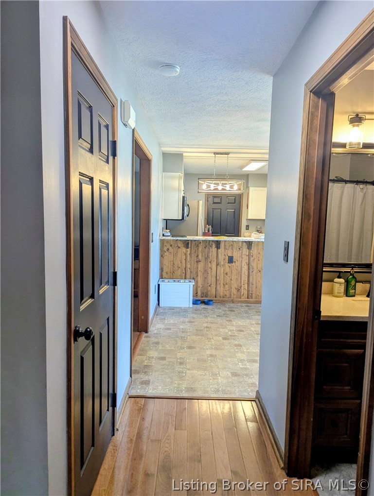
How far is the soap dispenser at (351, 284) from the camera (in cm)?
230.1
